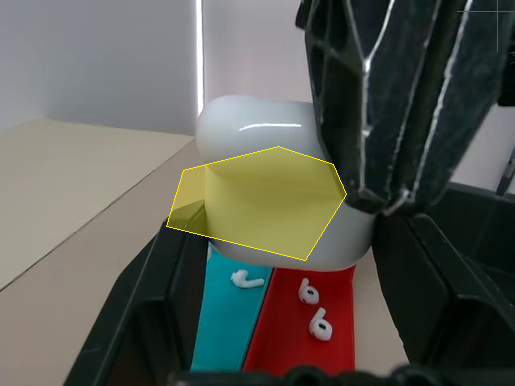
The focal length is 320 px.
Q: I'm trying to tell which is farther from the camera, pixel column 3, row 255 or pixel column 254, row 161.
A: Looks like pixel column 3, row 255.
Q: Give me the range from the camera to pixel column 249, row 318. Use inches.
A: It's roughly 10.7 in from the lens.
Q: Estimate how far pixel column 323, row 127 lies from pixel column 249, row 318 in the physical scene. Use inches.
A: Somewhere around 9.6 in.
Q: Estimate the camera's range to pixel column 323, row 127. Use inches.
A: The camera is 2.4 in from pixel column 323, row 127.
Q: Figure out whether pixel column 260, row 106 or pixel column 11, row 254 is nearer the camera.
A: Going with pixel column 260, row 106.
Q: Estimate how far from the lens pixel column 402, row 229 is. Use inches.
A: The depth is 3.0 in.
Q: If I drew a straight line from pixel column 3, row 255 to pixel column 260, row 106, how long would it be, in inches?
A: They're about 15.7 in apart.
